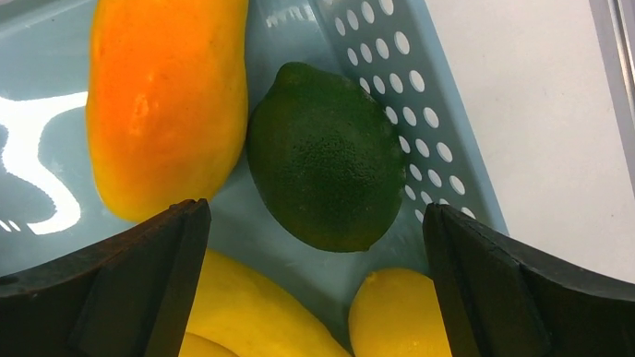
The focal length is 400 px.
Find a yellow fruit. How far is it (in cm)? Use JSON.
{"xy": [166, 101], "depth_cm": 13.9}
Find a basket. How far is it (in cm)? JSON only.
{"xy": [341, 18], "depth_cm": 18.0}
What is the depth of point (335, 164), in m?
0.158
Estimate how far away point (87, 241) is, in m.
0.188
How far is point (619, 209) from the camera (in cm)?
28.0
